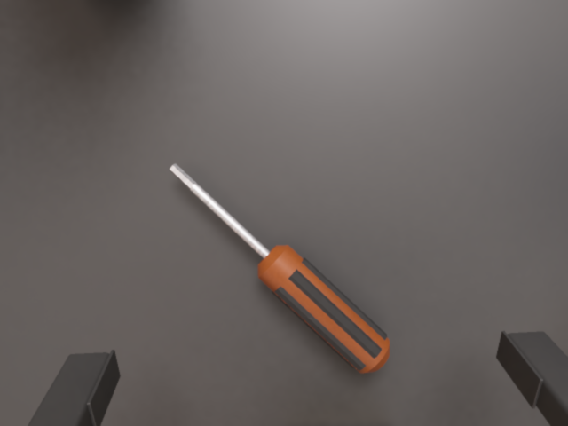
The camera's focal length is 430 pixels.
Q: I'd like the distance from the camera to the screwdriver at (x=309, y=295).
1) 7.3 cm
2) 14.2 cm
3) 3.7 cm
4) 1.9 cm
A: 2
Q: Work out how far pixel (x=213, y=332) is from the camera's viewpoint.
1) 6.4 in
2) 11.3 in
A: 1
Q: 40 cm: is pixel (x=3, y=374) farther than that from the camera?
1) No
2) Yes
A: 1
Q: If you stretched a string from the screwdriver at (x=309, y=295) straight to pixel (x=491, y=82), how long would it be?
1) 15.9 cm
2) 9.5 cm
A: 2
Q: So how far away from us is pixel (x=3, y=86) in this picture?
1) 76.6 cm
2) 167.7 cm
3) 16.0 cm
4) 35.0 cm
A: 3
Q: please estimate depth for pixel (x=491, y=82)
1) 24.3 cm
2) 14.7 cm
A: 2
